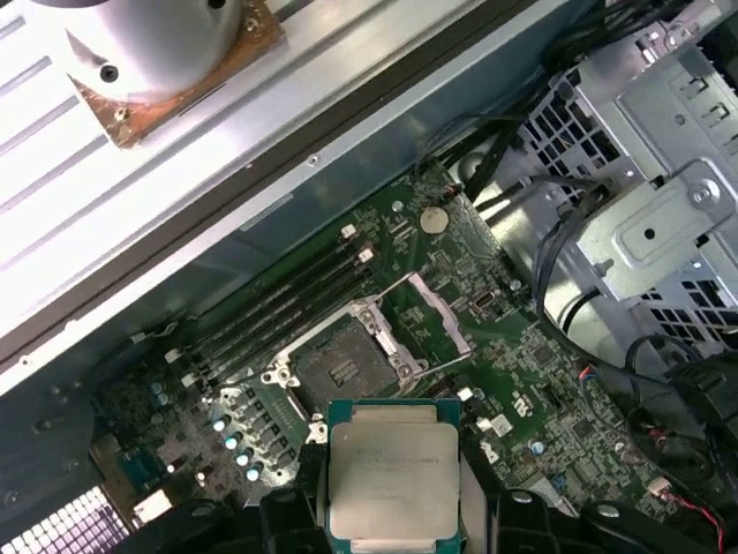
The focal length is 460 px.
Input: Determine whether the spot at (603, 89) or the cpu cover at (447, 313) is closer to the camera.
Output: the spot at (603, 89)
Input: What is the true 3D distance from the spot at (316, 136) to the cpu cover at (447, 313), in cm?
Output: about 18.0 cm
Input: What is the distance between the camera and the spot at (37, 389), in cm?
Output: about 23.8 cm
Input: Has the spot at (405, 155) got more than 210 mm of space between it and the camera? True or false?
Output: true
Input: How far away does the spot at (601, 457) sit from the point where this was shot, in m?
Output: about 0.320 m
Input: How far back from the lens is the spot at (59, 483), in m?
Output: about 0.250 m
